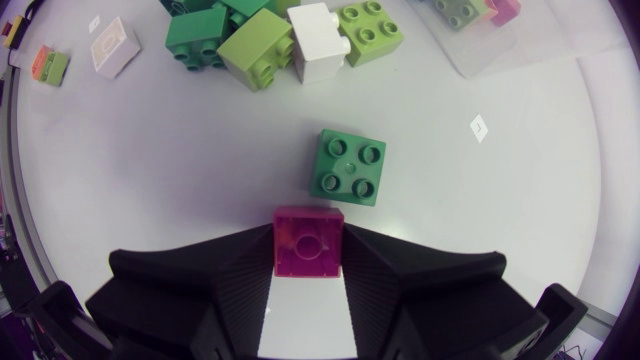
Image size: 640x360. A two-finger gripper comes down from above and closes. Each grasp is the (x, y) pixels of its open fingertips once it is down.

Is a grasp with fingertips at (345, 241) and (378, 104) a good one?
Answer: Yes

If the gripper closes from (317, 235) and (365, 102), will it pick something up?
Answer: Yes

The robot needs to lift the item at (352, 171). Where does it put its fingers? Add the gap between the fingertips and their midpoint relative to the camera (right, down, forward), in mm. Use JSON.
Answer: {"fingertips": [[291, 158], [390, 177]], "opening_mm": 55, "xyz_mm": [17, 0, 117]}

